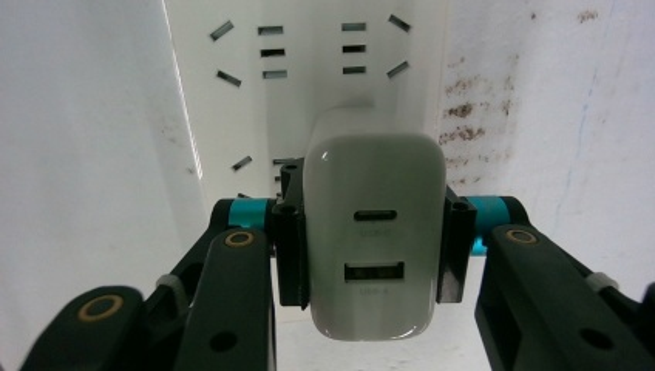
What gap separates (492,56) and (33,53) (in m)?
0.174

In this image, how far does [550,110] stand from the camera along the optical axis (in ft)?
0.491

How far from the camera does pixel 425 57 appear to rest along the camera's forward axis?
0.108 metres

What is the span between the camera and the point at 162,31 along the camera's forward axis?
0.122 metres

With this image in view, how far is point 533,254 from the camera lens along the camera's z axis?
0.068 m

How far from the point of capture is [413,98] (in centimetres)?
11.3

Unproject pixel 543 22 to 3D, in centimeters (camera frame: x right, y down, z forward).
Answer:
(8.7, -6.5, 13.4)

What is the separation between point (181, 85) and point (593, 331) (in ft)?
0.375

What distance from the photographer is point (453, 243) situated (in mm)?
83

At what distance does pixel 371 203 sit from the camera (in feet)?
0.248

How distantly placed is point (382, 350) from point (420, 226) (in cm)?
15.4

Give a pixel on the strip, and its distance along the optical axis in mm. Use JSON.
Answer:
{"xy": [309, 70], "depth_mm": 106}

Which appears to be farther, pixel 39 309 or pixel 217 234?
pixel 39 309

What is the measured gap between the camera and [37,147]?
134mm

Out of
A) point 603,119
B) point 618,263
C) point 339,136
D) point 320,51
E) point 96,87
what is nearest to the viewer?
point 339,136

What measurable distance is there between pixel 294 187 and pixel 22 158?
124mm

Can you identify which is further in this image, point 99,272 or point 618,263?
point 618,263

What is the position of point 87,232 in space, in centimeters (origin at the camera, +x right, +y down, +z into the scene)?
(-10.9, 2.2, 15.1)

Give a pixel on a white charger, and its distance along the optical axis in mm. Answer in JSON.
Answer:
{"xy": [374, 232], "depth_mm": 78}
